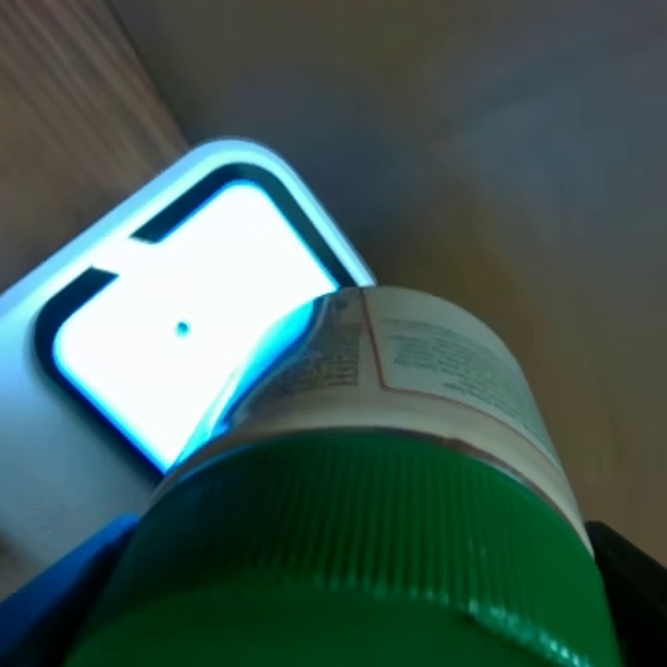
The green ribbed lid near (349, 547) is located 4 centimeters from the end effector's fingertips.
